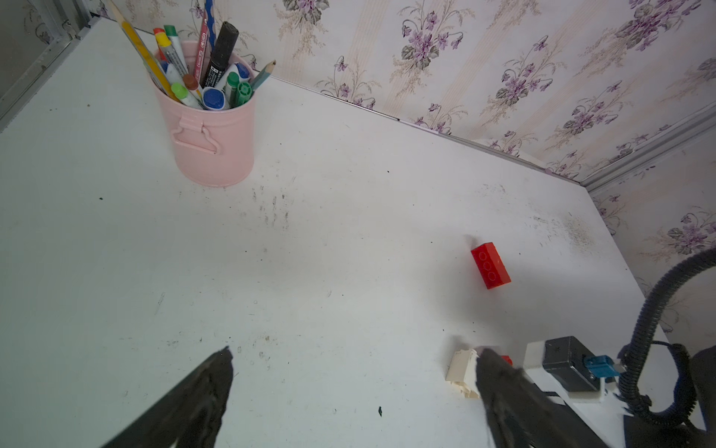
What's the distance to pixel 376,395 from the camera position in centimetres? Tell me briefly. Pixel 376,395 sits 28.0 cm from the camera.
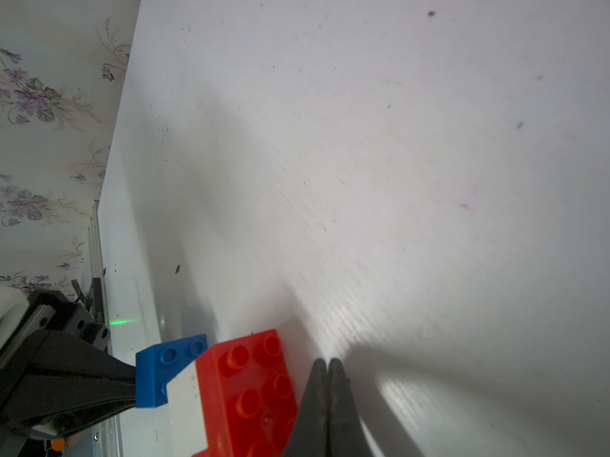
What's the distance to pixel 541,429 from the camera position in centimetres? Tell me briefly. Pixel 541,429 sits 5.6 cm from the camera.
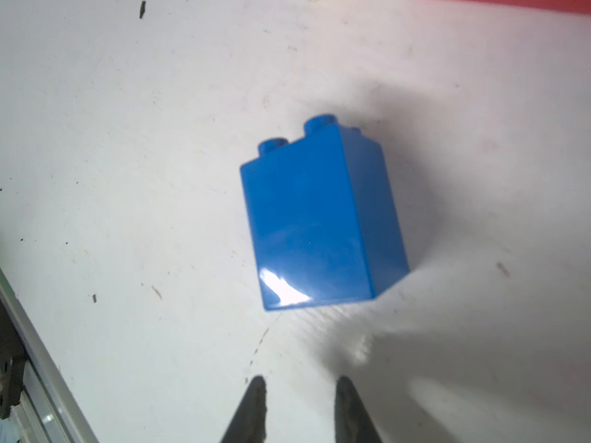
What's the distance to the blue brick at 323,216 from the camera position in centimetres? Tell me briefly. The blue brick at 323,216 sits 7.7 cm from the camera.
